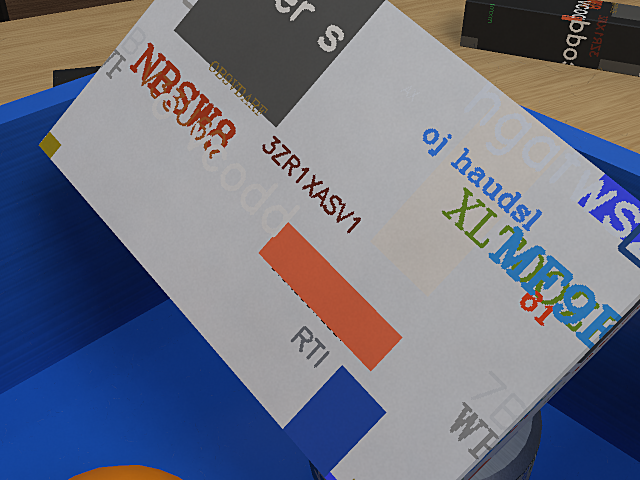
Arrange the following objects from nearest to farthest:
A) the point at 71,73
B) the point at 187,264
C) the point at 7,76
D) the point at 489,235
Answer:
the point at 489,235
the point at 187,264
the point at 71,73
the point at 7,76

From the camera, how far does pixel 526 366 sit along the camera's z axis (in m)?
0.187

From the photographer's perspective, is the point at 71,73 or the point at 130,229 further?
the point at 71,73

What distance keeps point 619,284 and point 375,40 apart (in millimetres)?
91

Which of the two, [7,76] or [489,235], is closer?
[489,235]

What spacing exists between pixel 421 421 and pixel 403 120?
7.8cm

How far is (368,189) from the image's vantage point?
20.8 cm

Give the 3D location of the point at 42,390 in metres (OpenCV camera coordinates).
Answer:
(-0.117, 0.063, 0.327)

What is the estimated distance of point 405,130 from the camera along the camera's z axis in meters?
0.206

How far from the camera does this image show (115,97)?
0.243 meters

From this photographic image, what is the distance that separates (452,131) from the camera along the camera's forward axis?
20.2 cm

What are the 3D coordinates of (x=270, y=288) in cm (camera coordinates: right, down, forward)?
(-1.4, 1.3, 21.4)

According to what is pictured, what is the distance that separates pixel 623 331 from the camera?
11.10 inches

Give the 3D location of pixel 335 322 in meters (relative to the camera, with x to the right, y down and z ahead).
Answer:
(0.004, 0.022, 0.206)

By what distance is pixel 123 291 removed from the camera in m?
0.350

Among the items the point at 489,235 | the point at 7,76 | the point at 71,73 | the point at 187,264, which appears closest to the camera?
the point at 489,235

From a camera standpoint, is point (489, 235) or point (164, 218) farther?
point (164, 218)

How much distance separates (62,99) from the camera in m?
0.286

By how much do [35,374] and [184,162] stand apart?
15.5 cm

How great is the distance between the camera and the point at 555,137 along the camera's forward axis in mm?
192

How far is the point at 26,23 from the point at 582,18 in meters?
0.444

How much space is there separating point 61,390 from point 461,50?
0.422 m

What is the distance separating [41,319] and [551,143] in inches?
8.83
